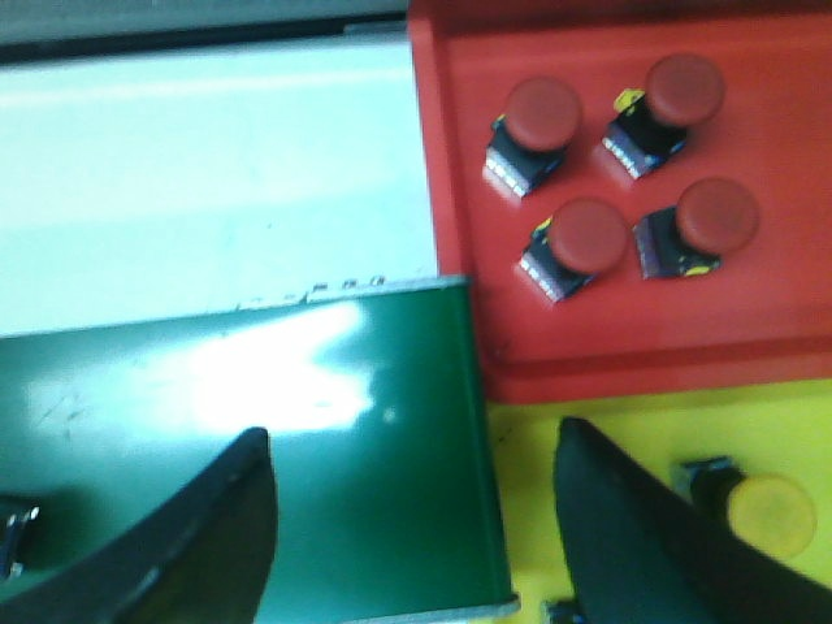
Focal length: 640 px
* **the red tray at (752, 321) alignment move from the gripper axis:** 19 centimetres to the right and 7 centimetres down
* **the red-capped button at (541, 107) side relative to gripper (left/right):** right
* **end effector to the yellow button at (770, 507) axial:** 13 centimetres
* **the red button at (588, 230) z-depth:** 30 centimetres
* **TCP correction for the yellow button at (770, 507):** 15 centimetres to the right and 11 centimetres down
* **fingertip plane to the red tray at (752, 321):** 24 centimetres
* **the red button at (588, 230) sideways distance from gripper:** 8 centimetres to the right
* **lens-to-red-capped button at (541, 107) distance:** 31 centimetres
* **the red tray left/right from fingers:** 19 centimetres to the right
